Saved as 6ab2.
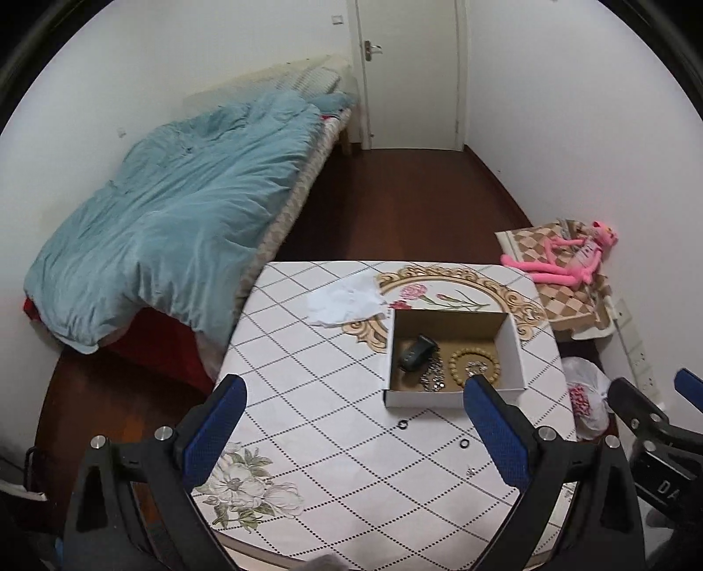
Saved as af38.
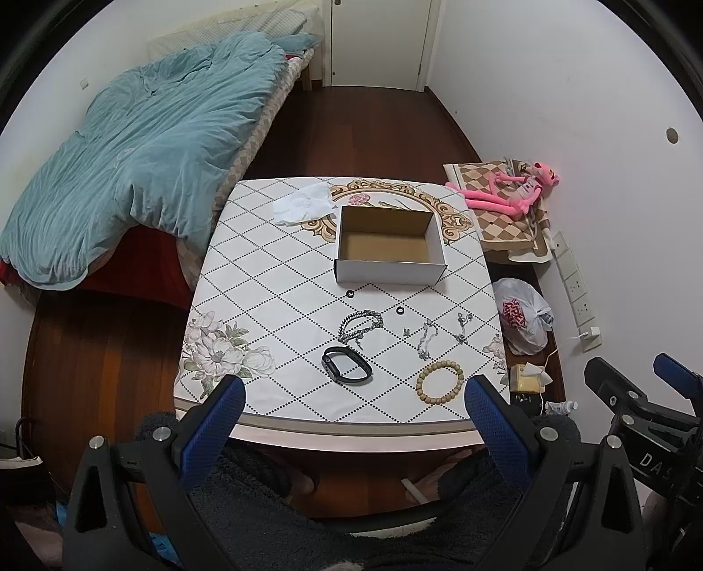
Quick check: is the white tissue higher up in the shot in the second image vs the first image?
Yes
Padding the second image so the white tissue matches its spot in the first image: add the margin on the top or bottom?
Top
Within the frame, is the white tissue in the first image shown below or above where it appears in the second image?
Below
